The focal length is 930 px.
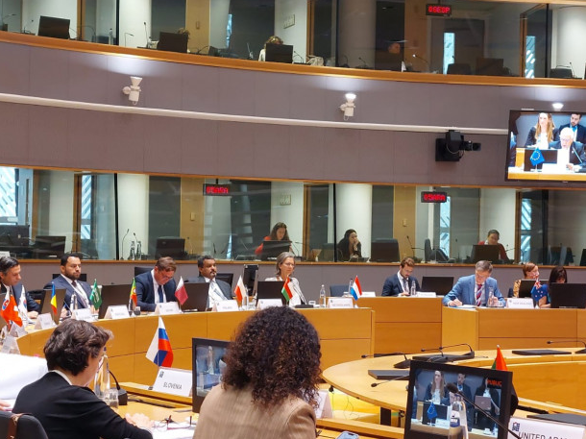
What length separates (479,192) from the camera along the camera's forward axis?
13.6 meters

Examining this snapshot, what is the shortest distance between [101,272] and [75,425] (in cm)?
870

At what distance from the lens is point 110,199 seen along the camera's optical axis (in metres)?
12.0

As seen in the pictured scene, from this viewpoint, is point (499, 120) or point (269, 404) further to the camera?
point (499, 120)

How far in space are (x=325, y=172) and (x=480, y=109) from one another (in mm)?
2484

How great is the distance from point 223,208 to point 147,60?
222 cm

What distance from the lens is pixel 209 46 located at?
41.6ft

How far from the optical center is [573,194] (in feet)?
45.1

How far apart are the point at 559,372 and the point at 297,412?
4642mm

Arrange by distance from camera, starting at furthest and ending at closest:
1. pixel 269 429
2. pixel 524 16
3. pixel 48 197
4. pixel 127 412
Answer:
1. pixel 524 16
2. pixel 48 197
3. pixel 127 412
4. pixel 269 429

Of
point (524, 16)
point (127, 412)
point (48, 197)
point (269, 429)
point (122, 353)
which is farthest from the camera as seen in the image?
point (524, 16)

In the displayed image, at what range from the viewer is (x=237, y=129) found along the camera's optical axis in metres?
12.7

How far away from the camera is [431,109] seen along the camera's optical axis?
13.4m

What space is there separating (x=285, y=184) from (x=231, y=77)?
1664 millimetres

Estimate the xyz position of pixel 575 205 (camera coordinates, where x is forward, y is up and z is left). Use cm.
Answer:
(1372, 21, -418)

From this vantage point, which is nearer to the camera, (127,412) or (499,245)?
(127,412)

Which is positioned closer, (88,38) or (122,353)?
(122,353)

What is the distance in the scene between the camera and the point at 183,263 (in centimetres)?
1219

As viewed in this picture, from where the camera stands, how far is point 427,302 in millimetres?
10495

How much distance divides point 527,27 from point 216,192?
17.5ft

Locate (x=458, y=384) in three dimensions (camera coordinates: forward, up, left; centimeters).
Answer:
(323, -57, -58)

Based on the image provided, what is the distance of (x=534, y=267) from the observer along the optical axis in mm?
10816

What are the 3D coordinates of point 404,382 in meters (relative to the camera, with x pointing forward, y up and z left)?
(4.93, -0.87, -0.59)
